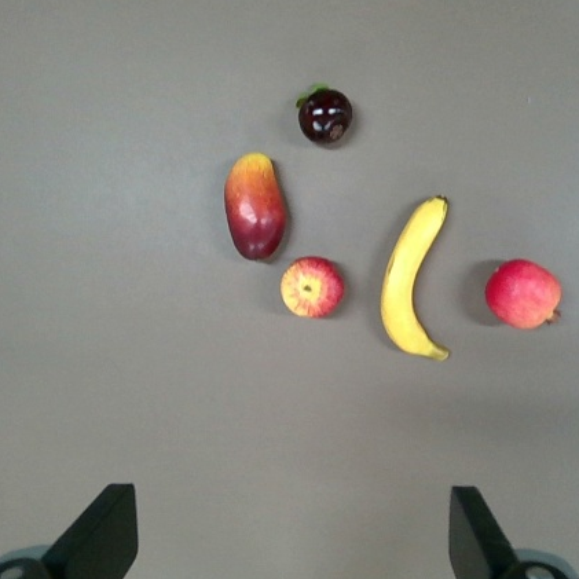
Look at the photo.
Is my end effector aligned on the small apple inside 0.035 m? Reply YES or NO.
NO
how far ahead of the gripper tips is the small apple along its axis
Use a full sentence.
The small apple lies ahead of the gripper tips, along the gripper axis, by 0.434 m.
